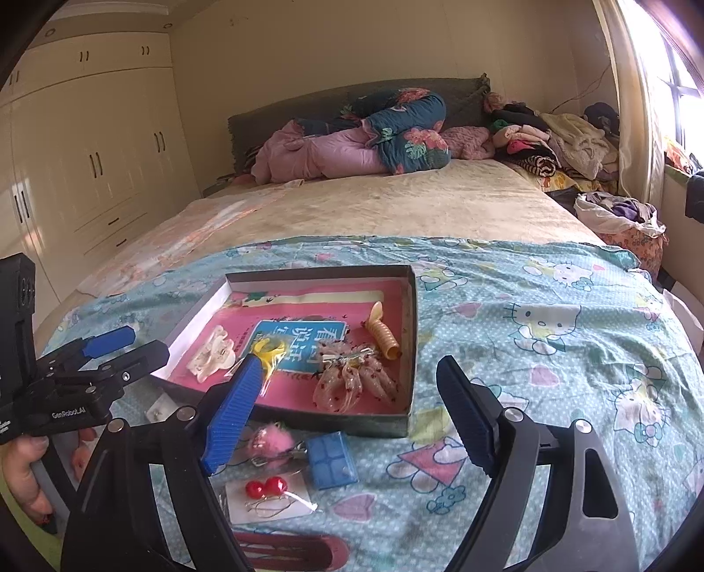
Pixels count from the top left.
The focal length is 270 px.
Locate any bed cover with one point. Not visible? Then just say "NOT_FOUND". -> (528, 352)
